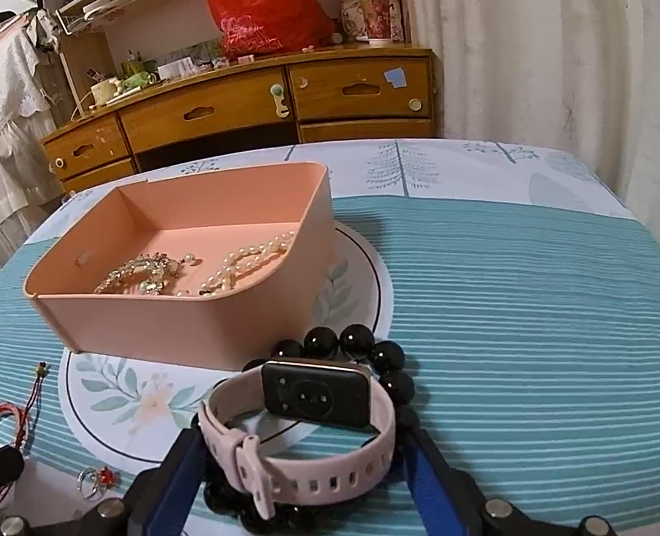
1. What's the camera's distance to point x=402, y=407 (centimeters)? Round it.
Point x=402, y=407 sits about 12 centimeters away.
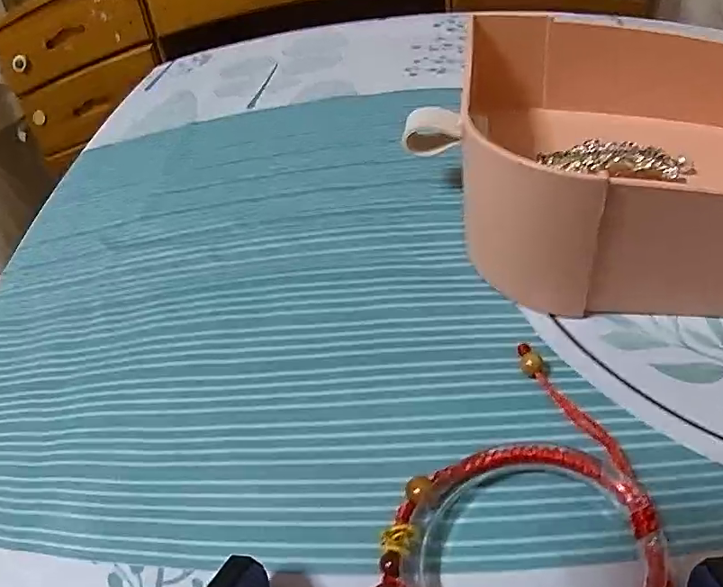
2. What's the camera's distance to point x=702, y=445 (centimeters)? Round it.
Point x=702, y=445 sits about 12 centimeters away.
